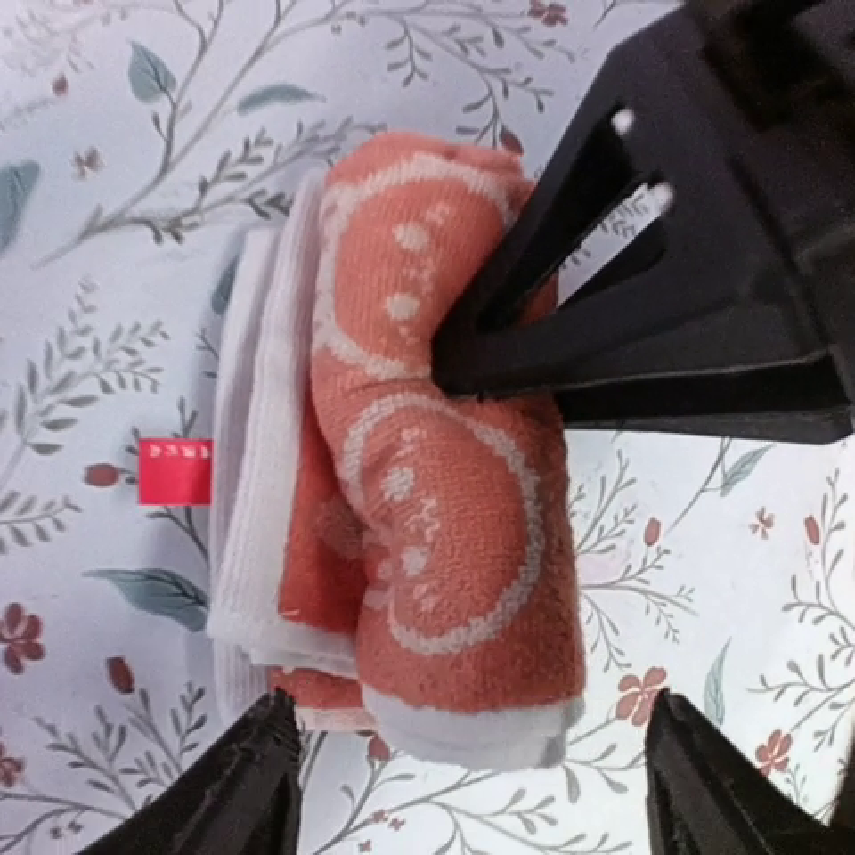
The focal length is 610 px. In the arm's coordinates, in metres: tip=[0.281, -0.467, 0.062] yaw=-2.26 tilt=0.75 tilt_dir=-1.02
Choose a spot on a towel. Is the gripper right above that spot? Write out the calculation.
Towel: pixel (428, 631)
Where the gripper would land: (474, 725)
Error right in the image ≈ -0.007 m
Error up in the image ≈ 0.016 m
Image right, in the arm's axes = (cos(yaw), sin(yaw)) = (cos(-2.26), sin(-2.26)) = (-0.636, -0.772)
Image up, in the arm's axes = (-sin(yaw), cos(yaw)) = (0.772, -0.636)
Move = error right × image right + error up × image up = -0.007 × (-0.636, -0.772) + 0.016 × (0.772, -0.636) = (0.017, -0.005) m
New position = tip + move = (0.281, -0.467) + (0.017, -0.005) = (0.298, -0.472) m
Distance to move = √(0.017² + (-0.005)²) = 0.018 m
Lined up (within 0.02 m)? 0.018 < 0.02, so yes
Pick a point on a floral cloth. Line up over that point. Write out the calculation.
Floral cloth: pixel (98, 143)
Where the gripper would land: (474, 725)
Error right in the image ≈ -0.103 m
Error up in the image ≈ 0.143 m
Image right, in the arm's axes = (cos(yaw), sin(yaw)) = (cos(-2.26), sin(-2.26)) = (-0.636, -0.772)
Image up, in the arm's axes = (-sin(yaw), cos(yaw)) = (0.772, -0.636)
Move = error right × image right + error up × image up = -0.103 × (-0.636, -0.772) + 0.143 × (0.772, -0.636) = (0.176, -0.011) m
New position = tip + move = (0.281, -0.467) + (0.176, -0.011) = (0.457, -0.478) m
Distance to move = √(0.176² + (-0.011)²) = 0.176 m
Lined up before moving (within 0.02 m)? 0.176 ≥ 0.02, so no
